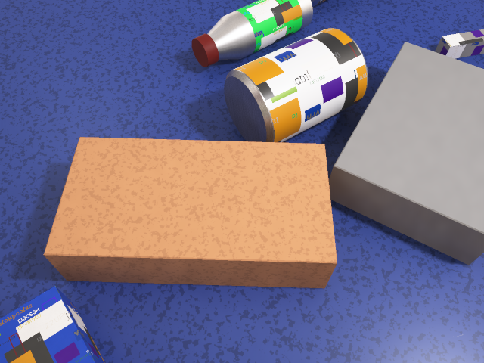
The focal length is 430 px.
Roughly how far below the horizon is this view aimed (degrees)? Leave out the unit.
56
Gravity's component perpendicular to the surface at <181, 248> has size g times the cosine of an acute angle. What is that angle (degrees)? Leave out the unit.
0
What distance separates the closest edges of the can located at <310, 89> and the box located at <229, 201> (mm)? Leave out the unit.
12
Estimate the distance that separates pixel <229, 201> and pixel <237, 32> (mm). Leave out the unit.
201
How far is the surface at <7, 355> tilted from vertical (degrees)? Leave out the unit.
90
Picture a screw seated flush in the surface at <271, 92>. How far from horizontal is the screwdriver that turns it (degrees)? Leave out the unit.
61
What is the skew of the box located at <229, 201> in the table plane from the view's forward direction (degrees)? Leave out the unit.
90
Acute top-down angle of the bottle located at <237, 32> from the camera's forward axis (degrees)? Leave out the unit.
52
